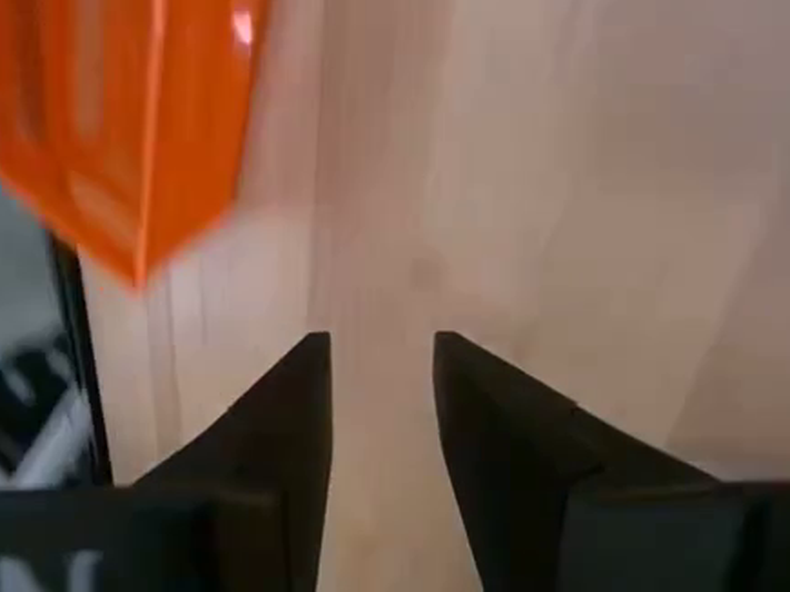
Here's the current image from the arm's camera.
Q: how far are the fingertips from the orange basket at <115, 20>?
approximately 228 mm

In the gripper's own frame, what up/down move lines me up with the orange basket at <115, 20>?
up 67 mm

